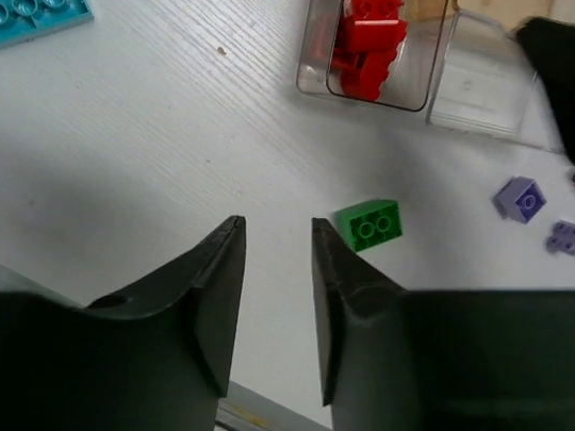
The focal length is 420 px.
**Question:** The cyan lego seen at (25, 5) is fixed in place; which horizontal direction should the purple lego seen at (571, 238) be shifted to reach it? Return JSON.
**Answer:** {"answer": "left"}

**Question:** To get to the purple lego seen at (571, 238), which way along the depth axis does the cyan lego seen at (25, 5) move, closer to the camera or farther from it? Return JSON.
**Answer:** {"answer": "farther"}

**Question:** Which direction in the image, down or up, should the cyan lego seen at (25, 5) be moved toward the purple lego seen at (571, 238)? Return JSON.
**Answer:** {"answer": "down"}

